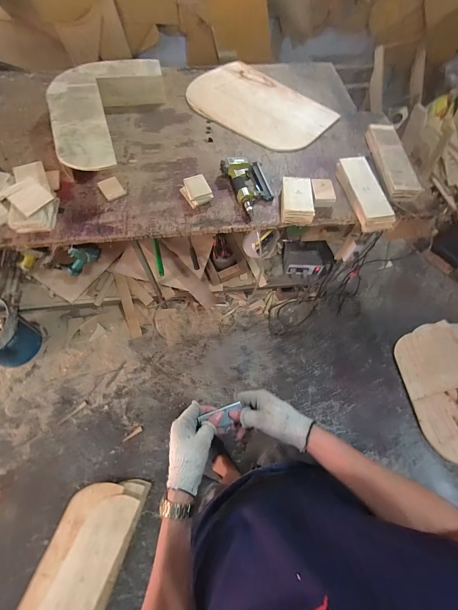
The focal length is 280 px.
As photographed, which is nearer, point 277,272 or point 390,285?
point 277,272

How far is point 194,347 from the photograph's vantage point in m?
1.497

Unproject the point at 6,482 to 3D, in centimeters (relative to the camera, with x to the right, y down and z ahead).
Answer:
(-95.6, 76.2, 118.6)

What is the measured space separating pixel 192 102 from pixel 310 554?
149.6cm

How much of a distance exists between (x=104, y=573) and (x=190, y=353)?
922mm

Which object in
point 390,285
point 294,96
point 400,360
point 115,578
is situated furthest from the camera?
point 390,285

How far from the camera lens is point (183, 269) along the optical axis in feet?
4.596

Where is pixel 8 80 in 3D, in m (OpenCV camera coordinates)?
(-0.958, -0.976, 1.199)

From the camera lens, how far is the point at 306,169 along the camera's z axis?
42.44 inches

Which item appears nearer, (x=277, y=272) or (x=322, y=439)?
(x=322, y=439)

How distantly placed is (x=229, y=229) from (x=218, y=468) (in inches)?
39.24

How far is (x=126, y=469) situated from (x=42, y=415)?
0.484 m

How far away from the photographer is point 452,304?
5.264 ft

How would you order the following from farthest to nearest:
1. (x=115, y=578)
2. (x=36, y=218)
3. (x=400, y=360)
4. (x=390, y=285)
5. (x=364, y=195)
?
(x=390, y=285) → (x=400, y=360) → (x=115, y=578) → (x=364, y=195) → (x=36, y=218)

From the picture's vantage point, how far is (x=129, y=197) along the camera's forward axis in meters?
0.979

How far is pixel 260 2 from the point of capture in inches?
58.31

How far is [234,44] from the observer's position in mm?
1633

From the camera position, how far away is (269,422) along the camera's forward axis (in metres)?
0.466

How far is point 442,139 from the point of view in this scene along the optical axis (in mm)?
1506

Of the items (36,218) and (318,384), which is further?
(318,384)

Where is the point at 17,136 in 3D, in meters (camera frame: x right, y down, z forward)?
(-0.827, -0.661, 1.081)

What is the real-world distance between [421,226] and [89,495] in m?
1.722

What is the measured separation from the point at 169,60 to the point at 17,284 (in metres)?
1.582
